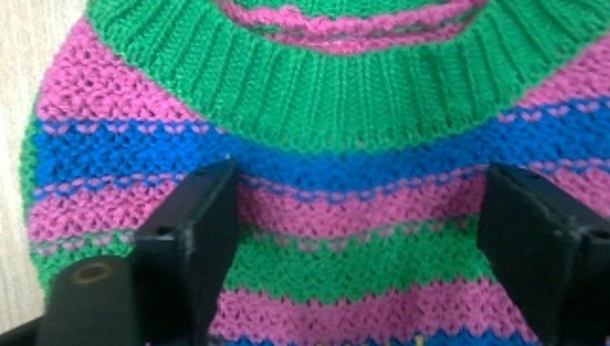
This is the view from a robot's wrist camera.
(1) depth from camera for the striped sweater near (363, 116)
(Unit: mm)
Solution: 87
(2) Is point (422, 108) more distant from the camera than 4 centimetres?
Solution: yes
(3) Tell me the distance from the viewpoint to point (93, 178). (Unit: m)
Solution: 0.087
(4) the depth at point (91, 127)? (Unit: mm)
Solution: 86
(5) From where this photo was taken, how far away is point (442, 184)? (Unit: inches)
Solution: 3.5
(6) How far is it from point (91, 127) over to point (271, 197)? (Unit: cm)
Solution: 4.0
